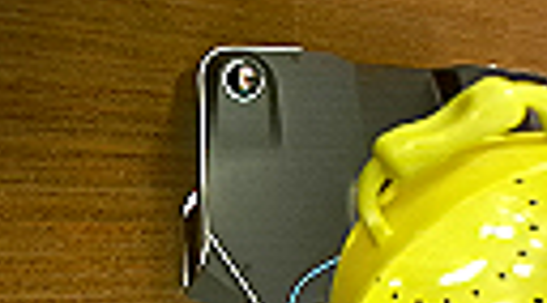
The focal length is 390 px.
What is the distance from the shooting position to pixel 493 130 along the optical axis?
0.139 metres

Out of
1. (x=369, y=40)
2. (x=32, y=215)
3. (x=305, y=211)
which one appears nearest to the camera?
(x=305, y=211)

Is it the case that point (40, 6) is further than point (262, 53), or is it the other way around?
point (40, 6)

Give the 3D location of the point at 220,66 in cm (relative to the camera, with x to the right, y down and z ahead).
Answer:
(-7.0, -11.2, 50.6)

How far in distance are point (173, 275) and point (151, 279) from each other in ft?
0.127

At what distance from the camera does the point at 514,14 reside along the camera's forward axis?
1086mm

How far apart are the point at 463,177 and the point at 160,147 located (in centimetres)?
66.5

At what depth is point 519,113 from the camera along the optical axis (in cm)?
13.8

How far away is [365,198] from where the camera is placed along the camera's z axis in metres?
0.151

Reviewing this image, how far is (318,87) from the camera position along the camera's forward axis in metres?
0.549

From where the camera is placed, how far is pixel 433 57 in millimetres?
983

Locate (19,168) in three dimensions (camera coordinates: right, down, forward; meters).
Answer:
(-0.446, 0.030, 0.664)

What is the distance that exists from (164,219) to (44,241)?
20.5 centimetres

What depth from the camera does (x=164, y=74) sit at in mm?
764

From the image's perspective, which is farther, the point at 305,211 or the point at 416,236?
the point at 305,211

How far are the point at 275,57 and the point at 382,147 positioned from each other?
41.1cm

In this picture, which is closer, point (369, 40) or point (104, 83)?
point (104, 83)

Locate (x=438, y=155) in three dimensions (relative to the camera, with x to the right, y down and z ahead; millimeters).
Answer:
(60, 2, 145)

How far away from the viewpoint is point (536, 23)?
1.110m

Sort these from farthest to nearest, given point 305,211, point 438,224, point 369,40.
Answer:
1. point 369,40
2. point 305,211
3. point 438,224

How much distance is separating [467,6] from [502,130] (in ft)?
3.474

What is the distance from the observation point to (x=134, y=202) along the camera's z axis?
0.710 metres

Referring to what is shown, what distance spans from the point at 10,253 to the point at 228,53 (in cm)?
51.3
